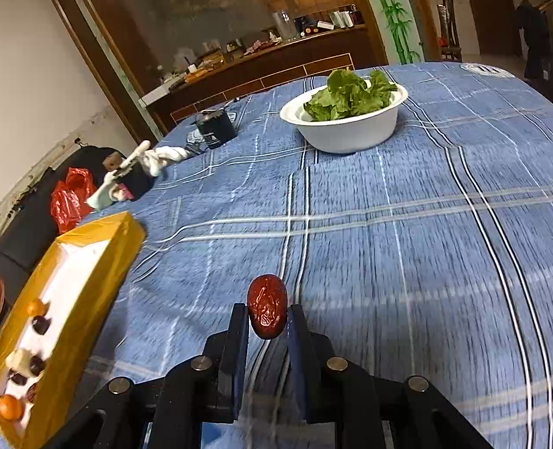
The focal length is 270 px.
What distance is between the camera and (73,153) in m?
1.22

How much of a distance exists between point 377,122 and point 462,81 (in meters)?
0.28

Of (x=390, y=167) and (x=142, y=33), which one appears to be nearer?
(x=390, y=167)

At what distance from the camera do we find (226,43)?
1.16m

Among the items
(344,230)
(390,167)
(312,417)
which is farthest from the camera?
(390,167)

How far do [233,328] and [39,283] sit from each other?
444mm

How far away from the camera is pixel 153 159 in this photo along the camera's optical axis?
1.375 ft

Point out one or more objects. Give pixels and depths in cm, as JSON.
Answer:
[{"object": "wrinkled red date", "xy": [267, 305], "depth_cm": 11.6}]

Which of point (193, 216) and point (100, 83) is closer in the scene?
point (193, 216)

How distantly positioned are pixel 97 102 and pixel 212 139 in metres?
1.67

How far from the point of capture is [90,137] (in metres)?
1.40

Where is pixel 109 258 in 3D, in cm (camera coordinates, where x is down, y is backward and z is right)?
(3.5, -25.3, -18.3)

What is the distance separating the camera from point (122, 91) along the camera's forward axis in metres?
1.37

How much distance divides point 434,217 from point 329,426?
0.527 feet

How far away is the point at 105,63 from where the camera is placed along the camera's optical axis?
3.991 ft

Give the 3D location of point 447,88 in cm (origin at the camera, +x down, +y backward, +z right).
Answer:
(-22.5, -32.8, 27.9)

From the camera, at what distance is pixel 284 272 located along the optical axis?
19.7 cm

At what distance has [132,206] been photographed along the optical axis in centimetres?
41.3
